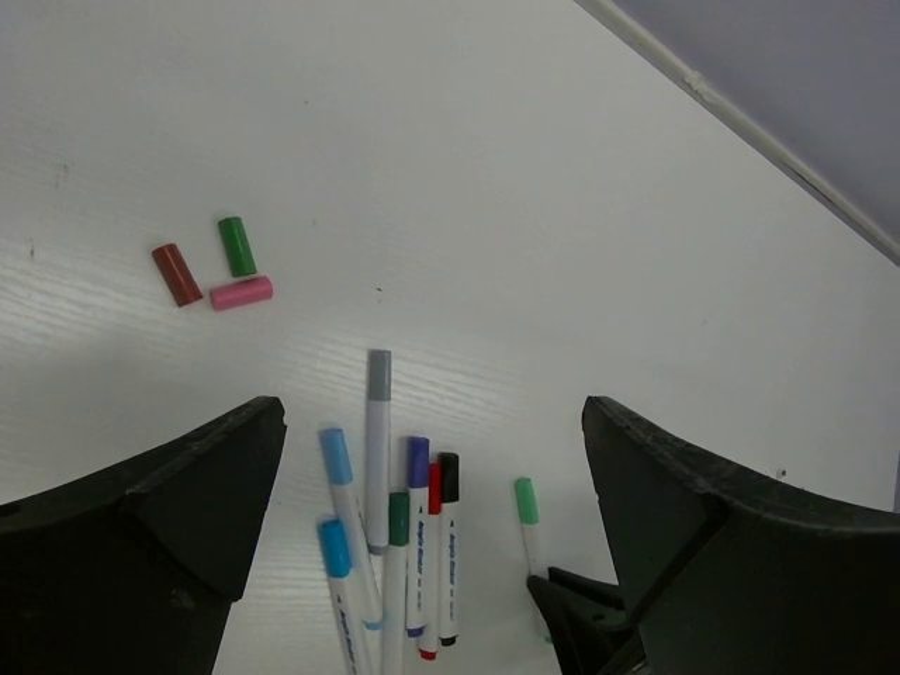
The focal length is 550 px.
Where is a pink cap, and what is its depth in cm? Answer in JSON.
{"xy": [258, 288], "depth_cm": 28.9}
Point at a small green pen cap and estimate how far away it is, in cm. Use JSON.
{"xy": [232, 232], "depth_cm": 28.3}
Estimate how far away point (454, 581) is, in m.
0.35
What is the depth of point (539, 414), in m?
0.40
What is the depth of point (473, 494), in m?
0.37
